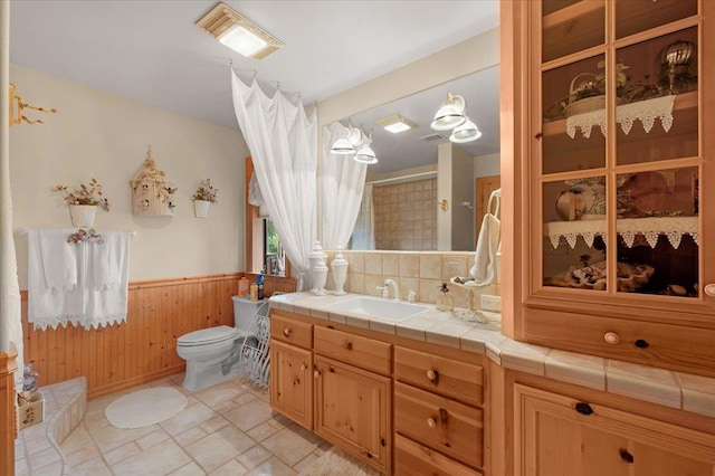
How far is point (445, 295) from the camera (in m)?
1.690
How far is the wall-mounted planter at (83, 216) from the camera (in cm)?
222.5
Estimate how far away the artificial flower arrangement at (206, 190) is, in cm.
299.2
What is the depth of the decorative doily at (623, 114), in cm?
100.5
